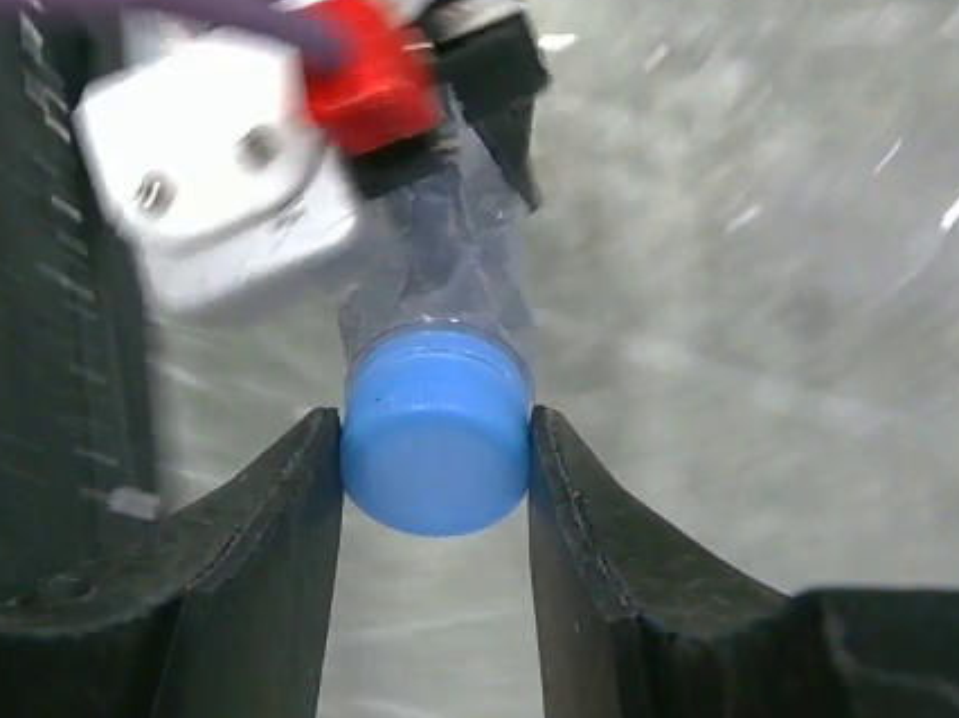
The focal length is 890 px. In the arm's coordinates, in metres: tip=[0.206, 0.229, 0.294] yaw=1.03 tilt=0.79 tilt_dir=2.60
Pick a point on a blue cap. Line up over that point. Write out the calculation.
Blue cap: at (440, 399)
Spot straight below the gripper: (433, 431)
Offset right in the image: about 0.002 m
Offset up in the image: about 0.008 m
Image right, in the arm's axes = (cos(yaw), sin(yaw)) = (cos(1.03), sin(1.03)) = (0.515, 0.857)
Image up, in the arm's axes = (-sin(yaw), cos(yaw)) = (-0.857, 0.515)
Move = offset right * image right + offset up * image up = 0.002 * (0.515, 0.857) + 0.008 * (-0.857, 0.515) = (-0.006, 0.006) m
Goal = tip + move = (0.206, 0.229) + (-0.006, 0.006) = (0.200, 0.235) m
Length of the move = sqrt((-0.006)^2 + 0.006^2) = 0.008 m
Lined up already (within 0.02 m)? 0.008 < 0.02, so yes
